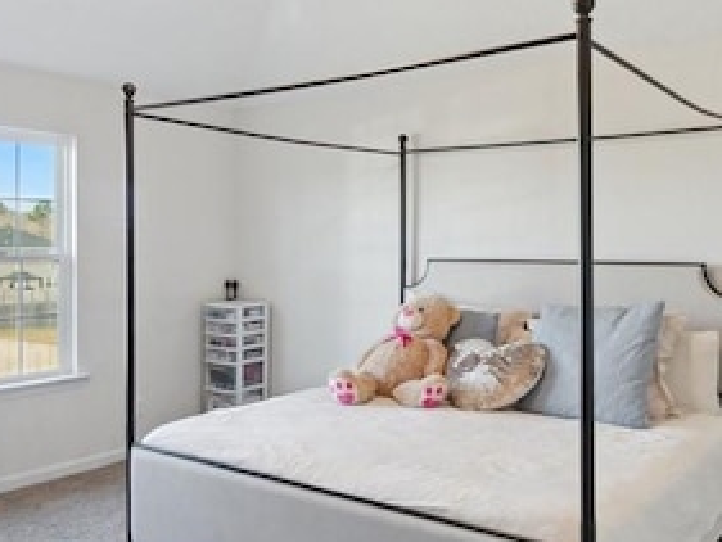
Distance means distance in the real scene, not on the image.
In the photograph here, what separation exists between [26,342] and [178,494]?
185 cm

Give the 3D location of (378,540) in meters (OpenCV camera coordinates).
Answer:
(0.05, 0.79, 2.39)

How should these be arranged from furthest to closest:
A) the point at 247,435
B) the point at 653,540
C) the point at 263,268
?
the point at 263,268
the point at 247,435
the point at 653,540

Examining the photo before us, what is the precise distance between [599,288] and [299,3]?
209cm

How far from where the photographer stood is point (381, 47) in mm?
4339

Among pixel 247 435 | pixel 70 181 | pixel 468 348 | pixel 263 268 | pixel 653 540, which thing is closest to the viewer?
pixel 653 540

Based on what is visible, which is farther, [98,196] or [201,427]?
[98,196]

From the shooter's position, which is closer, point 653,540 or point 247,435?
point 653,540

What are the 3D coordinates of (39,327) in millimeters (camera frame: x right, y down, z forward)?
(-1766, 311, 4359)

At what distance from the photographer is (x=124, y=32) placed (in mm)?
4099

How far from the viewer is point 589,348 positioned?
6.75 ft

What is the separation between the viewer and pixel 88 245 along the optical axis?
445 centimetres

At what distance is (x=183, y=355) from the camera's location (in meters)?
5.11

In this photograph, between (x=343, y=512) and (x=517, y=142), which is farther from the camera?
(x=517, y=142)

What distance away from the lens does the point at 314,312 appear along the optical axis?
5.01 m

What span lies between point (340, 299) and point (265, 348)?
2.13 ft

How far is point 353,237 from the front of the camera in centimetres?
484

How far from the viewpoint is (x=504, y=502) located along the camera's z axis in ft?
7.58

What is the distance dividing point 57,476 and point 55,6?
243 cm

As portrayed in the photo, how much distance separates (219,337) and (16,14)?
2252 mm

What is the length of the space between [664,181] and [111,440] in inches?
127

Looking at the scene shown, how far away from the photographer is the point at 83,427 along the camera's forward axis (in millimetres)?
4482

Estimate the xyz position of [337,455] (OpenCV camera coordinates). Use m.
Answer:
(-0.08, 0.62, 2.73)
